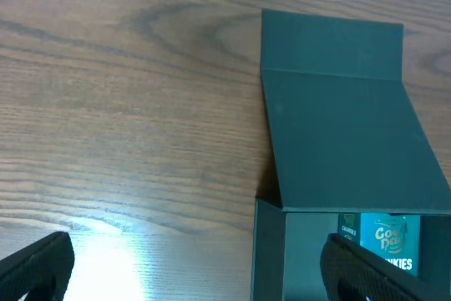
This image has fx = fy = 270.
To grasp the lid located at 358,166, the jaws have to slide right.
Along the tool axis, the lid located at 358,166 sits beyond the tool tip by 18.7 cm.
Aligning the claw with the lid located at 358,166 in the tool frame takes 18.0 cm right and 7.3 cm down.
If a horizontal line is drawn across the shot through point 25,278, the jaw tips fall above it.
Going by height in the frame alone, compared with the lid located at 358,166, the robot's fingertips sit lower.
